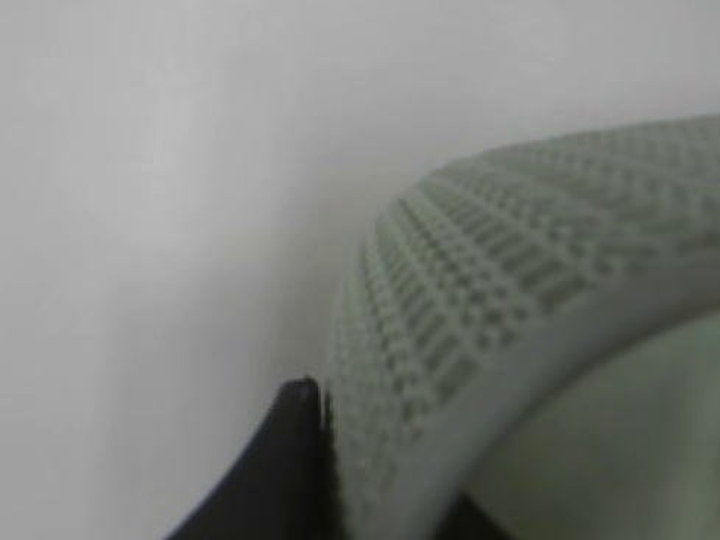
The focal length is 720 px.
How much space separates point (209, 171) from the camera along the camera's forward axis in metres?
0.225

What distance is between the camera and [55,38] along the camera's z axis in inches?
8.26

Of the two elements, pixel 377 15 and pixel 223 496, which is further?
pixel 377 15

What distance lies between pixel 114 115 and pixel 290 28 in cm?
6.1

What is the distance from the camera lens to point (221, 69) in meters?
0.220

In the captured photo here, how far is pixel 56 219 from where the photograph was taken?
220mm

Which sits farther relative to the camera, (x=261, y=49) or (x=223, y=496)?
(x=261, y=49)

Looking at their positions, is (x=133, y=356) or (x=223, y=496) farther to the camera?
(x=133, y=356)

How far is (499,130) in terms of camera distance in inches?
9.42

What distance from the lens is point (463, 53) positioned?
0.233 m

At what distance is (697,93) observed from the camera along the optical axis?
0.246m

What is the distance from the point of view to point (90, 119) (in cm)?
21.6

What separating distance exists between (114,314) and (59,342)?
0.019 m

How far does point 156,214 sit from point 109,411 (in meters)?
0.067

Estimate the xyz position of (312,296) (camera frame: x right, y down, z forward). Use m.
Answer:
(-0.016, 0.009, 0.238)

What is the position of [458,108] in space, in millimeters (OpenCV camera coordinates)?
(32, -53, 235)

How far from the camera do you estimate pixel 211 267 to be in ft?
0.757

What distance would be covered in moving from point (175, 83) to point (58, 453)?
0.125m

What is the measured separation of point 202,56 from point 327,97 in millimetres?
41

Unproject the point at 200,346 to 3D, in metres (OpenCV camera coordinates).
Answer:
(-0.052, 0.025, 0.235)
